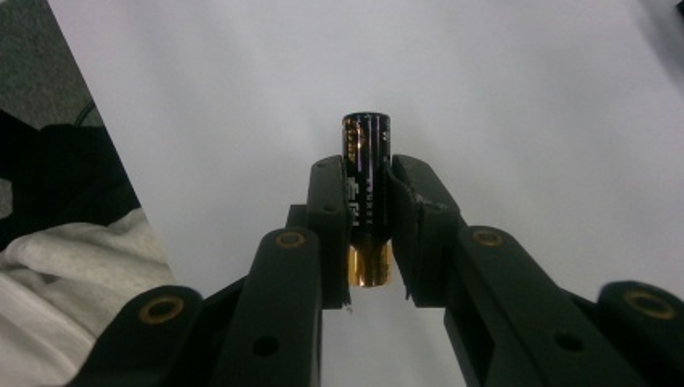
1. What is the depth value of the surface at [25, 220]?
Estimated at 0.29 m.
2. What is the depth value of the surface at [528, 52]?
Estimated at 0.13 m.
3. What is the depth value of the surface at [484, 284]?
Estimated at 0.06 m.
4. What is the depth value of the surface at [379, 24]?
Estimated at 0.13 m.
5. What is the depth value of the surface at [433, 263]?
Estimated at 0.08 m.
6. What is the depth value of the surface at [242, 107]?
Estimated at 0.13 m.
